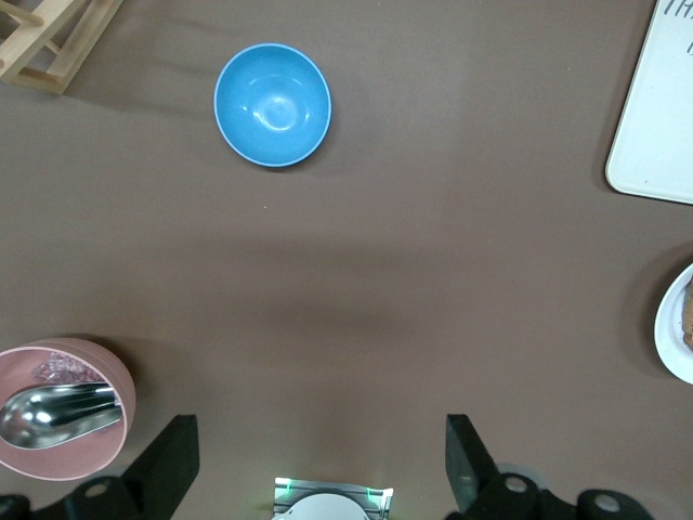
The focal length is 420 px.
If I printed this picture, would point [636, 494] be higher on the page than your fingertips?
no
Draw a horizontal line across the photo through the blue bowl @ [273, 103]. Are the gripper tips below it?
yes
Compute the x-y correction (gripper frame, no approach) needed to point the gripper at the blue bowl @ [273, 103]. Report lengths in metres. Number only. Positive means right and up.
-0.084, 0.229
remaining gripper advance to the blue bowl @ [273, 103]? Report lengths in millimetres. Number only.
371
